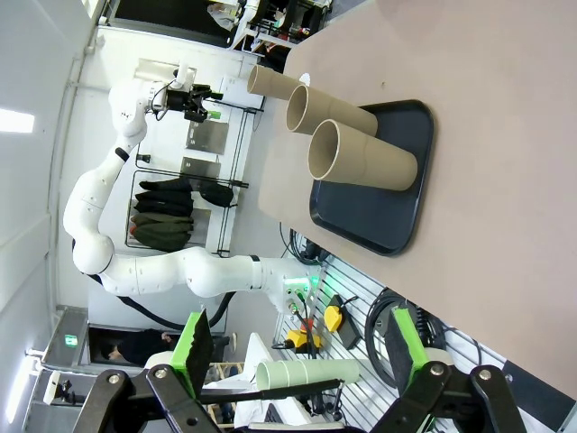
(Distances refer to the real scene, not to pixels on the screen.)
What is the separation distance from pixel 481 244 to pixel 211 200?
3903 mm

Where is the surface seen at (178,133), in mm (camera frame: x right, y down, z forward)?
(-1434, -1181, 3954)

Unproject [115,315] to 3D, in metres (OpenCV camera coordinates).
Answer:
(-2.508, 1.302, 4.126)

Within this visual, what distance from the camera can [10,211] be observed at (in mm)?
2289

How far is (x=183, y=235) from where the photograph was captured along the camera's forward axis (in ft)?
12.812

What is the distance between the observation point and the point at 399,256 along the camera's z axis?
1.661ft

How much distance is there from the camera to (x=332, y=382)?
701 millimetres

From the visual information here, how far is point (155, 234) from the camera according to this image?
3.796m

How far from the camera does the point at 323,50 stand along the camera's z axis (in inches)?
32.47

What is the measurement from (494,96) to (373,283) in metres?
0.522

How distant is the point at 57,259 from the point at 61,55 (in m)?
2.700

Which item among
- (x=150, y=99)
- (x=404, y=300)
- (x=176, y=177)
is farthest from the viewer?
(x=176, y=177)

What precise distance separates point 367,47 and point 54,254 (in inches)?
179.48

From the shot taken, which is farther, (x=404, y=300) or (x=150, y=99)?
(x=150, y=99)

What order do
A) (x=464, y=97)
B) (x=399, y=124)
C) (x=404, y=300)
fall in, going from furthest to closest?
(x=404, y=300)
(x=399, y=124)
(x=464, y=97)

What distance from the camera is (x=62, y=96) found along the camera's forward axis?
3.050 m

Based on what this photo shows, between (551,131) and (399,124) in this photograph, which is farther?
(399,124)

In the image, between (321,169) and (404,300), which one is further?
(404,300)

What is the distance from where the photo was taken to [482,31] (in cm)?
36.2

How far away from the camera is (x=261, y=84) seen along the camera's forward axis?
84.4cm

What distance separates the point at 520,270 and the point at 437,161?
20.9cm

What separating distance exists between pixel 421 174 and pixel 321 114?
0.193m

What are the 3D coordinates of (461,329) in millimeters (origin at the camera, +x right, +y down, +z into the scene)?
(228, 139, 376)
